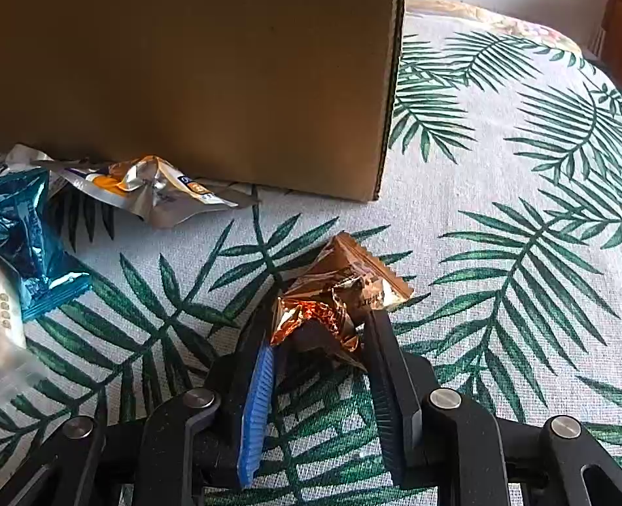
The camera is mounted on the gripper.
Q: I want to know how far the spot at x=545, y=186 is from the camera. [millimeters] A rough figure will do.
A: 169 mm
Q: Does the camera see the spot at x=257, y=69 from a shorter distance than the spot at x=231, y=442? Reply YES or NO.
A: NO
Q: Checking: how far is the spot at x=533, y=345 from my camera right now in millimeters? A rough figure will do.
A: 122 mm
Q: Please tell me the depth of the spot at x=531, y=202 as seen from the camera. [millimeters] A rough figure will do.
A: 163 mm
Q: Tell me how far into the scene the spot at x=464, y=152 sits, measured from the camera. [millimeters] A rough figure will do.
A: 184 mm
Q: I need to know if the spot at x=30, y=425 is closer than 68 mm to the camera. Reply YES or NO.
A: NO
